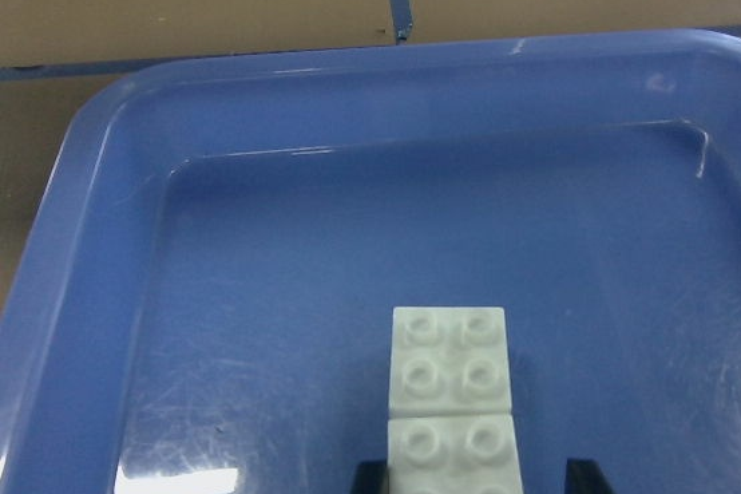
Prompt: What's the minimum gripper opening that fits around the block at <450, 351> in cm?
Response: 3.2 cm

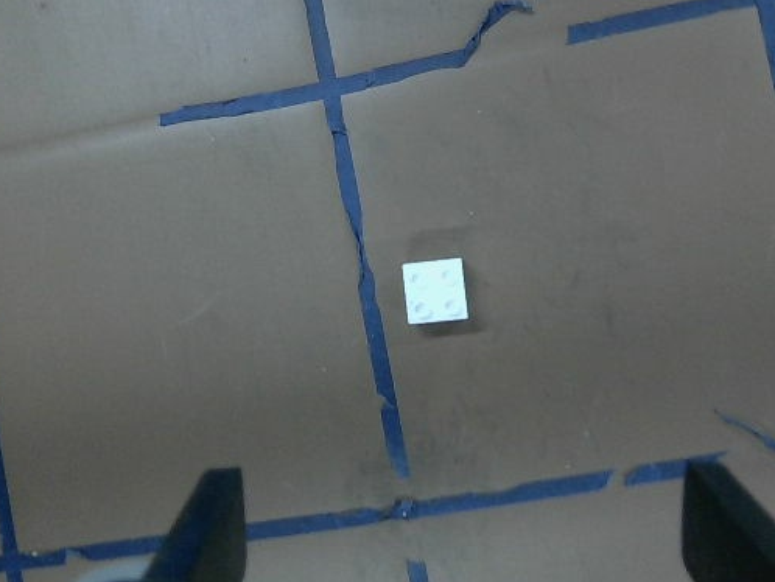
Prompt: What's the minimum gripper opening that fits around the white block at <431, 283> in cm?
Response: 3.1 cm

